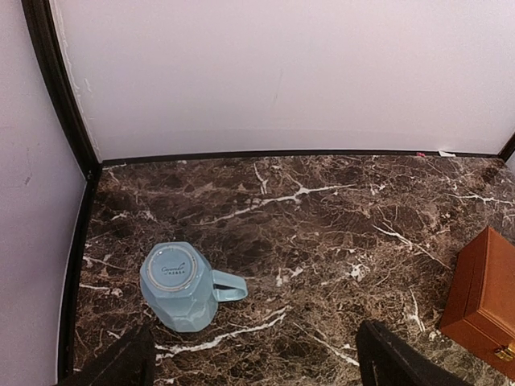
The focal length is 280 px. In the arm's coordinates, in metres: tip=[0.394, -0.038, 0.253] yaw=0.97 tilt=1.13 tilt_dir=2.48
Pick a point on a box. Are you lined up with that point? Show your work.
Box: at (463, 321)
Where the gripper would land if lowered vertically: (234, 375)
Offset right in the image ≈ 0.303 m
Offset up in the image ≈ 0.023 m
Image right, in the arm's axes = (cos(yaw), sin(yaw)) = (cos(0.97), sin(0.97)) = (0.565, 0.825)
Image up, in the arm's axes = (-sin(yaw), cos(yaw)) = (-0.825, 0.565)
Move = offset right · image right + offset up · image up = 0.303 · (0.565, 0.825) + 0.023 · (-0.825, 0.565) = (0.152, 0.263) m
New position = tip + move = (0.394, -0.038) + (0.152, 0.263) = (0.546, 0.225) m
Distance to move = √(0.152² + 0.263²) = 0.304 m
Lined up (within 0.02 m)? 0.304 ≥ 0.02, so no
